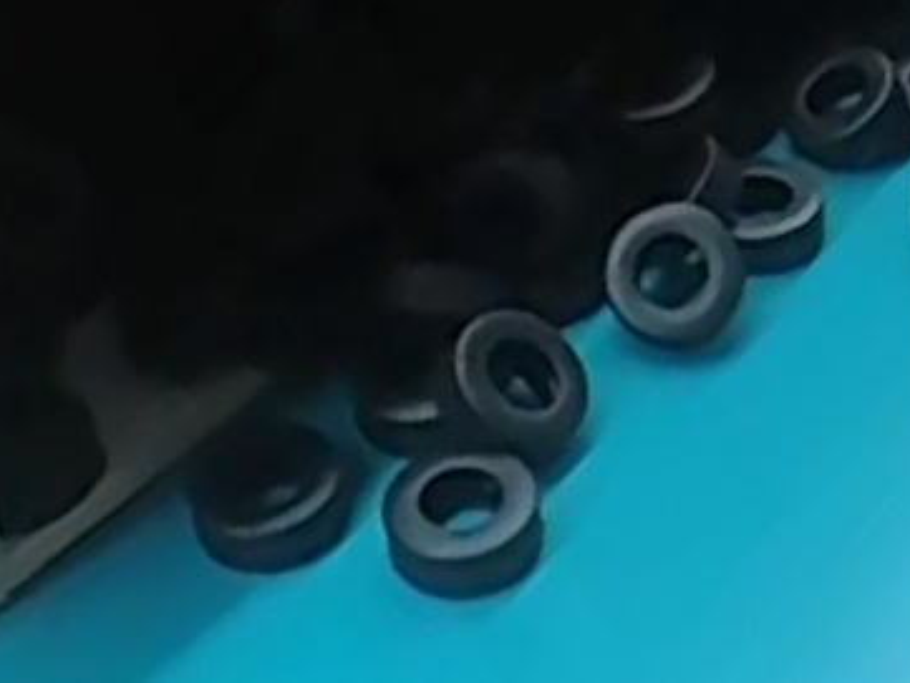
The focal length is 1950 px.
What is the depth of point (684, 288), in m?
0.527
